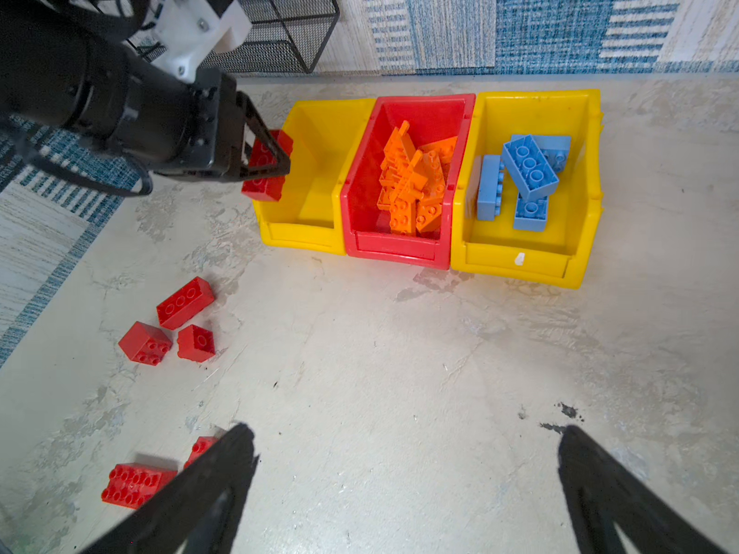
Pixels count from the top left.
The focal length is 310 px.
Operator: The small red lego at (144, 343) is fixed in place; which horizontal direction should the yellow bin at (548, 256) be shifted to reach it?
A) left
B) right
Robot: A)
Operator: Up or down in the image: which way must the yellow bin at (548, 256) move to reach the small red lego at (144, 343)?
A) up
B) down
Robot: B)
Operator: Is the yellow bin at (548, 256) less broad than 30 centimetres?
A) Yes
B) No
Robot: A)
